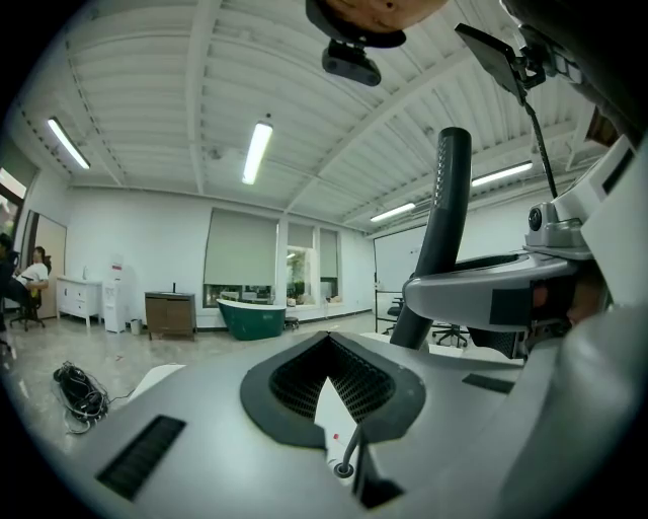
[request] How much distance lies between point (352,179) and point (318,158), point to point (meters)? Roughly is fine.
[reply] 0.82m
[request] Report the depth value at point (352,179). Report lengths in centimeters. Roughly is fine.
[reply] 267cm
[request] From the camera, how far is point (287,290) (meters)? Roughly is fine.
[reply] 3.52m
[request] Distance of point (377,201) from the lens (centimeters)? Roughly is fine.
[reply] 331cm
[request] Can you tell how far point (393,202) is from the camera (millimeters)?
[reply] 3313mm
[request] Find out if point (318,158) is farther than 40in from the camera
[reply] yes
